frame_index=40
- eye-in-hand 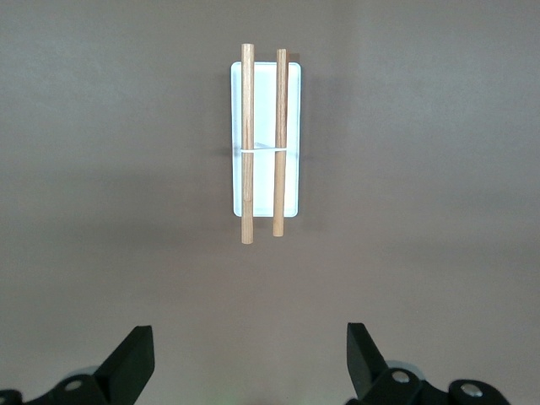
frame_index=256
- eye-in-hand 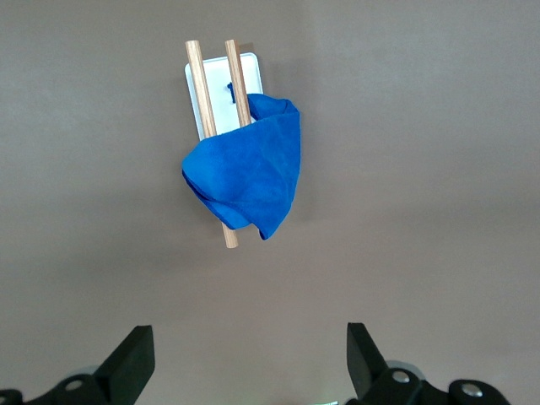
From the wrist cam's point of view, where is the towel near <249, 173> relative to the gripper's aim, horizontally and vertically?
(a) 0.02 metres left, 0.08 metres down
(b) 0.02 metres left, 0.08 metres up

b

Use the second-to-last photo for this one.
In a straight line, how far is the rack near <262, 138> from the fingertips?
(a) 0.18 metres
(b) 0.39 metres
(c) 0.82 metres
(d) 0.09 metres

b

